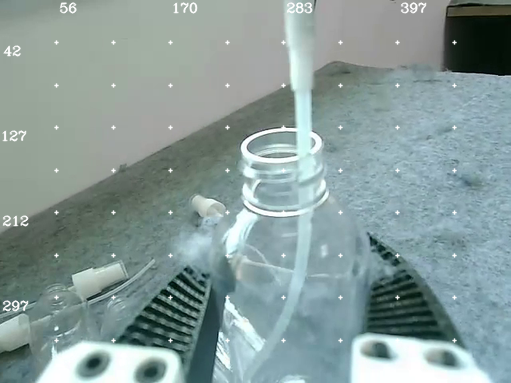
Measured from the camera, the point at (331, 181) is 38 cm away.
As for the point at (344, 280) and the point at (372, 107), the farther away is the point at (372, 107).
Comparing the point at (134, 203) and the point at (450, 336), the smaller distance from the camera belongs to the point at (450, 336).
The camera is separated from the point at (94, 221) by 40 cm.
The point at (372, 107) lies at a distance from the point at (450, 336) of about 48 cm.
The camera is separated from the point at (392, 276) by 10 cm.
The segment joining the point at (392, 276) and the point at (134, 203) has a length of 36 cm.
